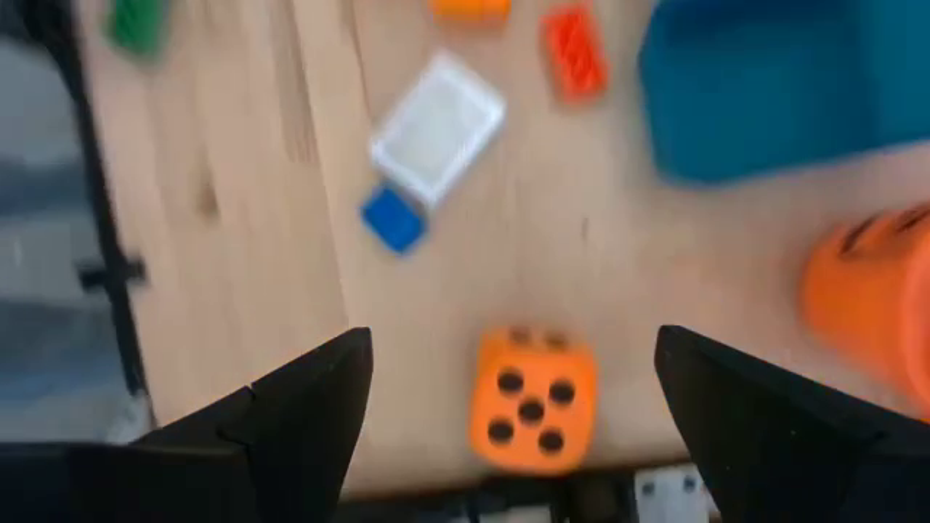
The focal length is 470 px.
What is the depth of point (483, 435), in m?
0.297
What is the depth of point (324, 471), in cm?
8.1
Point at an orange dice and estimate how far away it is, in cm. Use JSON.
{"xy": [534, 397], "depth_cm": 29.3}
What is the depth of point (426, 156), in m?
0.353
